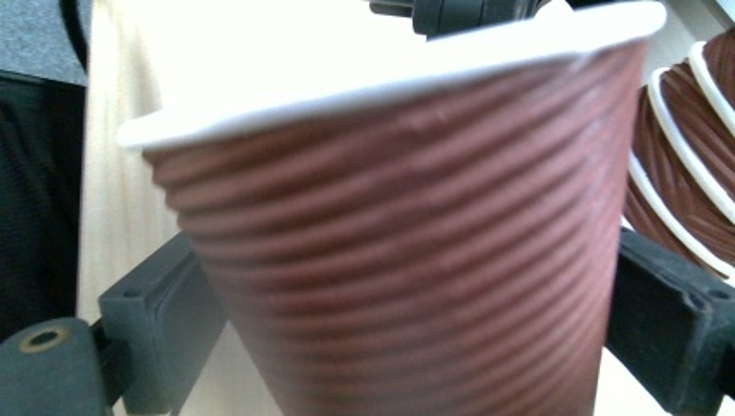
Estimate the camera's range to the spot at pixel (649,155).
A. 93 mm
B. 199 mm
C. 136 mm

C

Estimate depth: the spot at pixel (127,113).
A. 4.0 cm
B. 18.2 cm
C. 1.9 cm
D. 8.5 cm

B

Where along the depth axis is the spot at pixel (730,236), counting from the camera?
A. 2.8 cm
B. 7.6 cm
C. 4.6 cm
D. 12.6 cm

D

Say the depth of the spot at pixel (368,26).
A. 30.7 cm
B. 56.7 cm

A

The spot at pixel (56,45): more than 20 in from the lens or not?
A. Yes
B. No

A

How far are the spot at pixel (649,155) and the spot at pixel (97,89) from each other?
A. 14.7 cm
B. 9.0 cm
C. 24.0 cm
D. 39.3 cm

C

